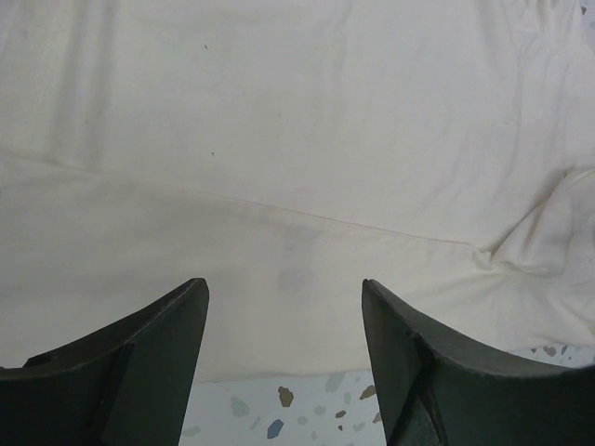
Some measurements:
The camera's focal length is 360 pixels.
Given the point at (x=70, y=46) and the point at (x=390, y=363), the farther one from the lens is the point at (x=70, y=46).
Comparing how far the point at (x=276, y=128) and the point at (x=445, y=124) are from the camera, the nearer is the point at (x=276, y=128).
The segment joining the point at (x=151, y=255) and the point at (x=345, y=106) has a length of 17.6 centimetres.
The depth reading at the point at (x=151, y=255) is 22.3 centimetres.
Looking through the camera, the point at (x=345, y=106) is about 27.6 centimetres away.
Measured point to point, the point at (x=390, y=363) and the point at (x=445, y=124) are 28.1 centimetres apart.
